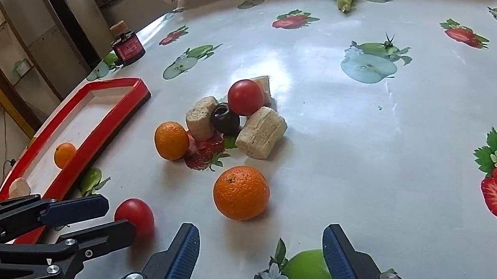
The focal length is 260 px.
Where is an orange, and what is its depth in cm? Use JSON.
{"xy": [241, 192], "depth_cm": 15.6}
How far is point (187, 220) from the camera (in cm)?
18.7
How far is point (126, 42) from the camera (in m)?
0.43
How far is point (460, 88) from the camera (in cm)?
19.3
